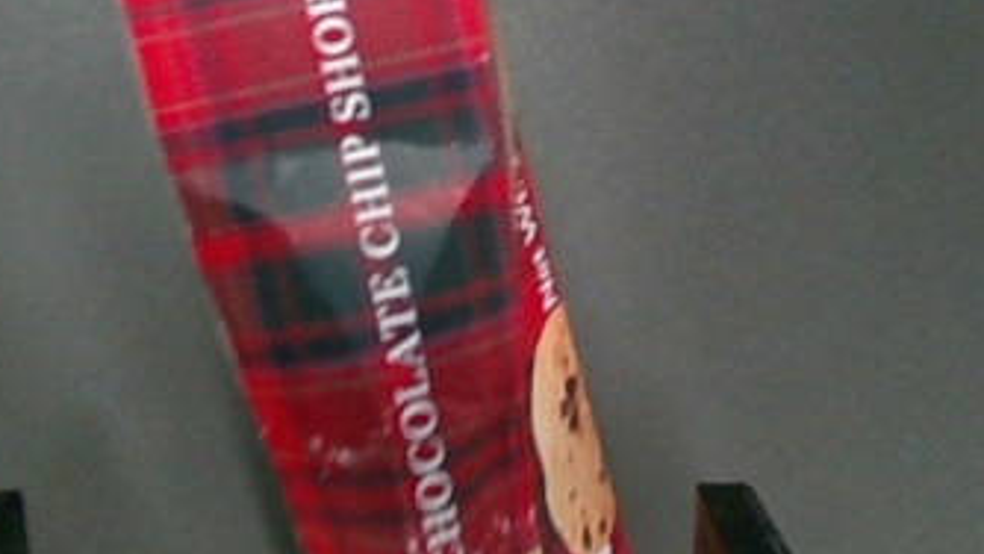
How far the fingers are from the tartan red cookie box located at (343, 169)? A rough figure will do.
roughly 0.05m
